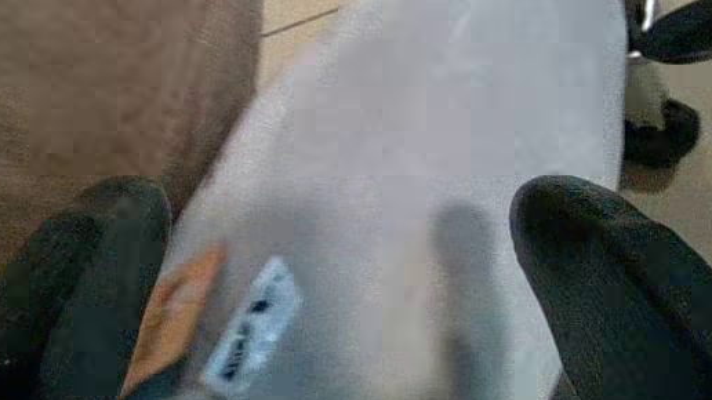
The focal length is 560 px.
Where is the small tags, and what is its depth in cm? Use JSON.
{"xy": [233, 324], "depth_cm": 11.0}
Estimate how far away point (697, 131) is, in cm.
57.4
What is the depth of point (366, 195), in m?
0.134
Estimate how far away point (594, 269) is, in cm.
7.7
